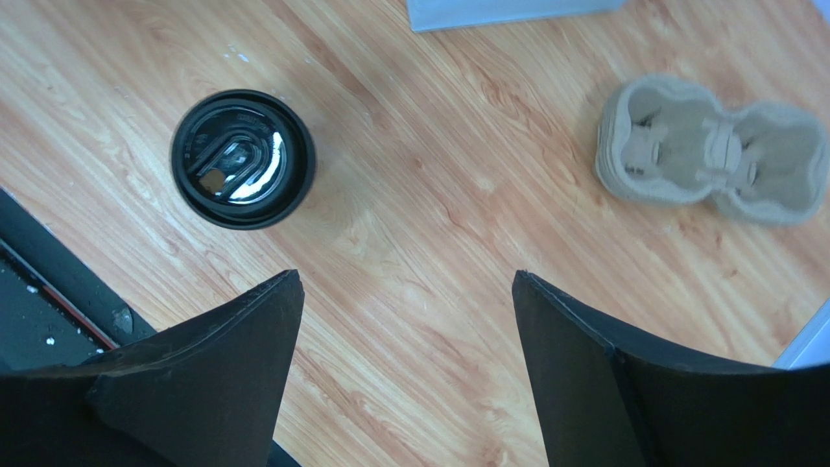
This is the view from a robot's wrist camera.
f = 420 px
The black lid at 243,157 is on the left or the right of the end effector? left
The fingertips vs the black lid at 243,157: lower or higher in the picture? lower
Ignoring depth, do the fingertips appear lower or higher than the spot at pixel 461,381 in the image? higher
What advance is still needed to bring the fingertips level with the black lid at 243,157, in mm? 113
